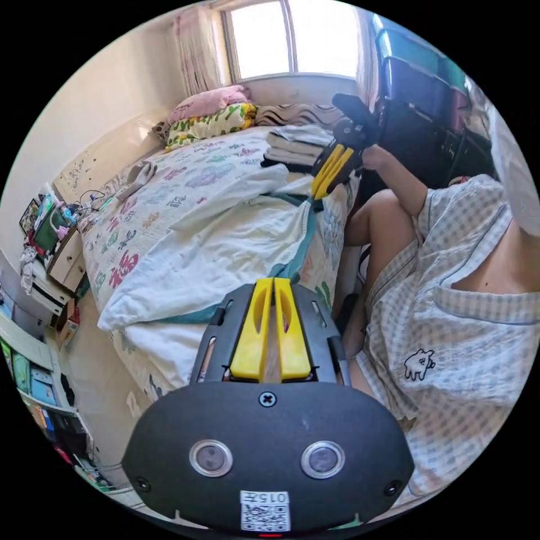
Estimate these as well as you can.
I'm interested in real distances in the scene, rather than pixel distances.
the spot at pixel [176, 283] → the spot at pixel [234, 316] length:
9 inches.
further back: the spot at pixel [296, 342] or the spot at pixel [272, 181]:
The spot at pixel [272, 181].
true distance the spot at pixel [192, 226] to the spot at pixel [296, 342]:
14 inches.
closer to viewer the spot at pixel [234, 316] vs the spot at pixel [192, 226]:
The spot at pixel [234, 316].
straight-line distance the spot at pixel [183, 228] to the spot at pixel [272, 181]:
10 inches.
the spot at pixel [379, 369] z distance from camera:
11 inches.
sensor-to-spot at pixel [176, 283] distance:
10 inches.
